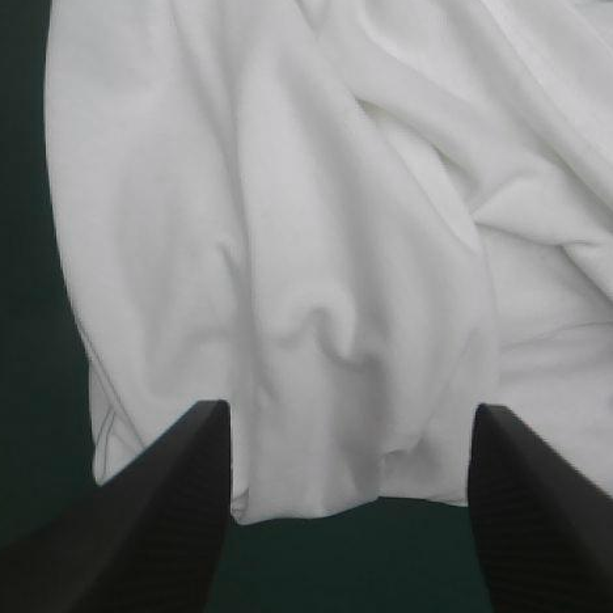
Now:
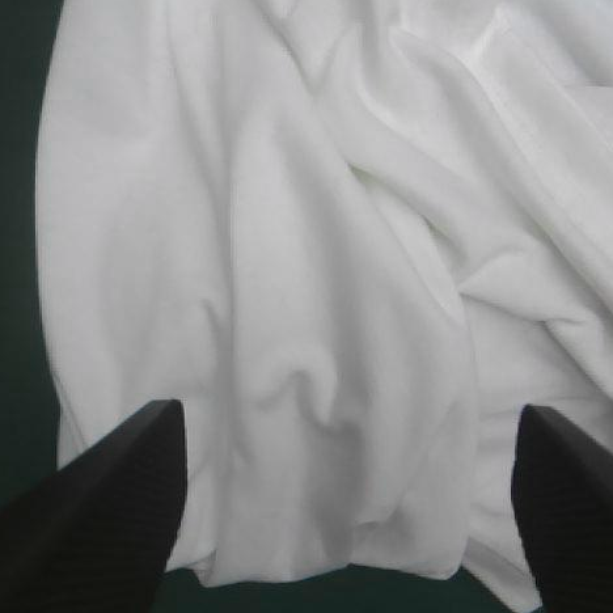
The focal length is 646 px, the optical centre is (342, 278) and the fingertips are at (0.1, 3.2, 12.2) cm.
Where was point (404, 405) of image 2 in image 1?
[423, 335]
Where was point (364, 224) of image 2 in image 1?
[374, 156]
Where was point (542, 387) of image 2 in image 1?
[563, 313]
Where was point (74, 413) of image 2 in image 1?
[101, 360]
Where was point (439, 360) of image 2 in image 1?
[456, 288]
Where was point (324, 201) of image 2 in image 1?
[333, 136]
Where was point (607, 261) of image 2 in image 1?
out of view
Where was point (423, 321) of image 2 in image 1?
[439, 249]
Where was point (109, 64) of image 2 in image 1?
[108, 17]
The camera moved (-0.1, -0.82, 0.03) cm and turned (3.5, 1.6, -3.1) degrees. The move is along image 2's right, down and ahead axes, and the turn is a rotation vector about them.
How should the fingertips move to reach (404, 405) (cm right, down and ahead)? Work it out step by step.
Match in image 1: (423, 335)
Lens distortion: small
Without the rotation = (423, 335) rotated by (-3.5, -1.6, 3.1) degrees = (401, 379)
Disparity in y = 379 - 405 = -26 px
Pixels from centre = 379 - 278 = 101 px
Depth = (focal length * move down - pixels from centre * move ahead) / disparity = (646 * (-0.82) - 101 * 0.03) / (-26) = (-529.72 - 3.03) / (-26) = -532.75 / (-26) = 20.5 cm
Right of the camera = (x - centre x) * depth / focal length = (404 - 342) * 20.5 / 646 = 2.0 cm
Down from the camera = (y - centre y) * depth / focal length = (405 - 278) * 20.5 / 646 = 4.0 cm
From the fingertips = (right, down, depth) - fingertips = (2.0, 4.0, 20.5) - (0.1, 3.2, 12.2) = (1.9, 0.8, 8.3) cm
Between the fingers? no
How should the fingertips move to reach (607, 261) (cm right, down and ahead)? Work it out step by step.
Match in image 1: out of view, so can't triangulate
Estimated depth ≈ 20.1 cm
Right of the camera = (x - centre x) * depth / focal length = (607 - 342) * 20.1 / 646 = 8.2 cm
Down from the camera = (y - centre y) * depth / focal length = (261 - 278) * 20.1 / 646 = -0.5 cm
From the fingertips = (right, down, depth) - fingertips = (8.2, -0.5, 20.1) - (0.1, 3.2, 12.2) = (8.1, -3.7, 7.9) cm
Between the fingers? no
